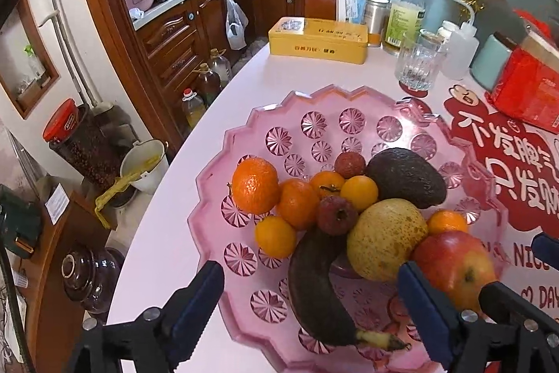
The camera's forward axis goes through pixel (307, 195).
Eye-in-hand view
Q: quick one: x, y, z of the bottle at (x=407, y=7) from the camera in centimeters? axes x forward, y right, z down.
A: (32.3, 18.7, -35.8)
